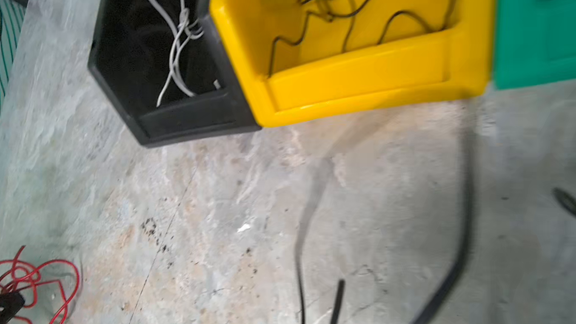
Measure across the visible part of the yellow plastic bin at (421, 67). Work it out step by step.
True size ≈ 12.4 cm
Edge pixels: (218, 31), (493, 31)
Size in pixels = 493 - 218 = 275 px
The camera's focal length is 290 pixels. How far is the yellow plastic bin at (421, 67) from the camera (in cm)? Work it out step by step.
Depth = focal length * true size / size in pixels = 290 * 12.4 / 275 = 13.1 cm
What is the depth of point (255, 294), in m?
0.20
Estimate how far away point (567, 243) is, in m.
0.12
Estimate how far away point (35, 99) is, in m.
0.46
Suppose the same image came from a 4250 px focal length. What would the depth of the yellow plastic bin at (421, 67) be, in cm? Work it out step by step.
Depth = focal length * true size / size in pixels = 4250 * 12.4 / 275 = 191.6 cm
